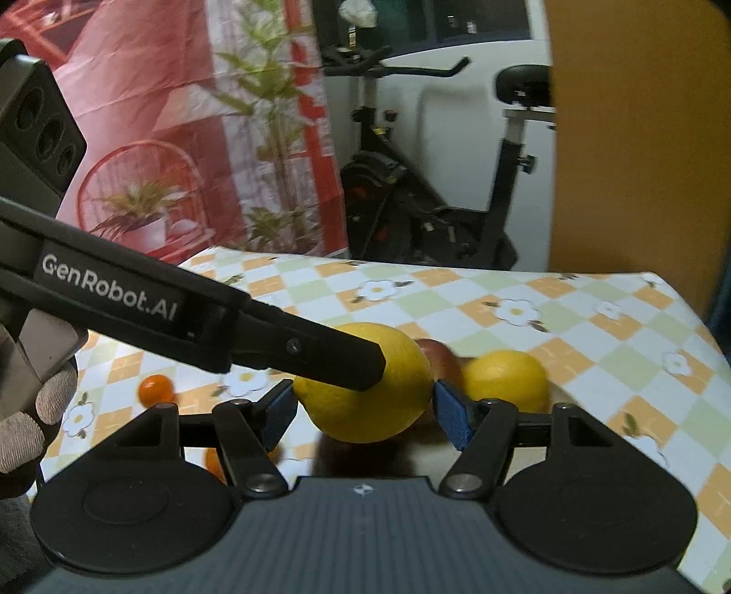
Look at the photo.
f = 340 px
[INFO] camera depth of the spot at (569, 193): 457 mm
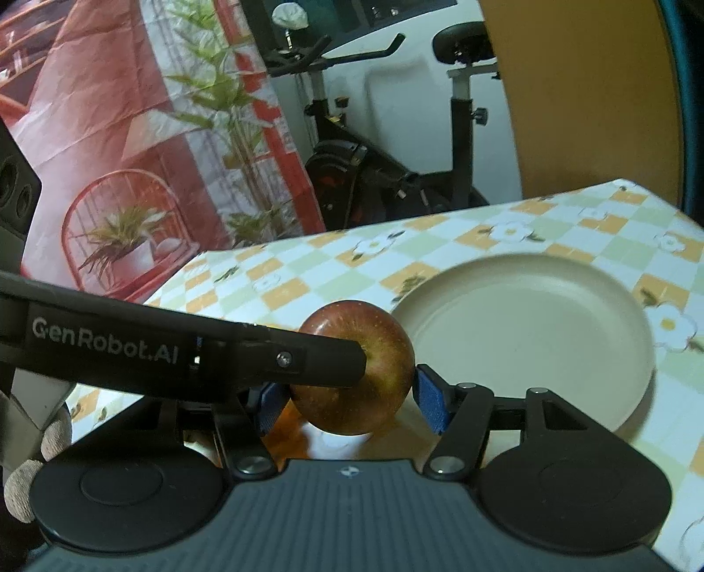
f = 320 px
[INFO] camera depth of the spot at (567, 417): 68 mm
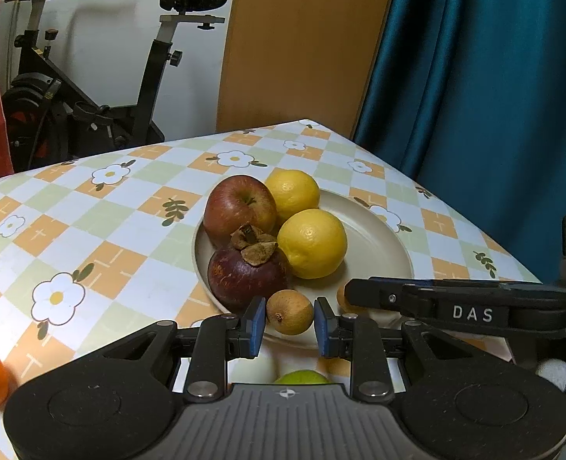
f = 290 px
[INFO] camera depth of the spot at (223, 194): 233 mm
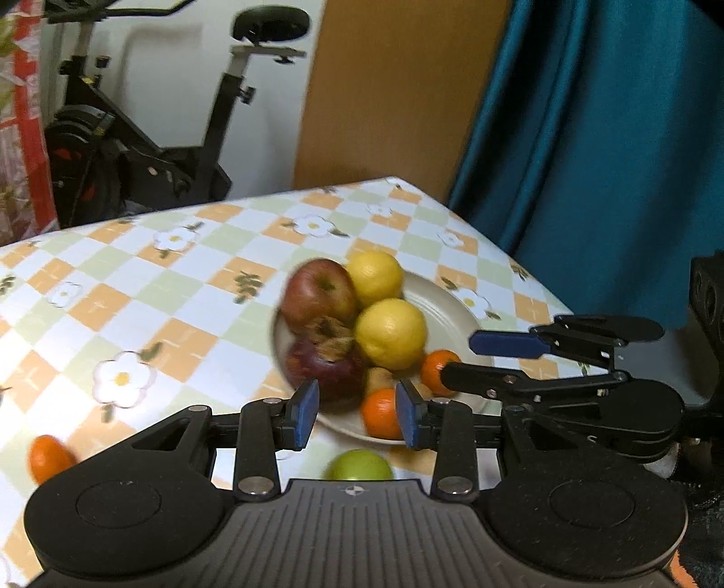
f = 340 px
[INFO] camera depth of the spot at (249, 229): 413 mm
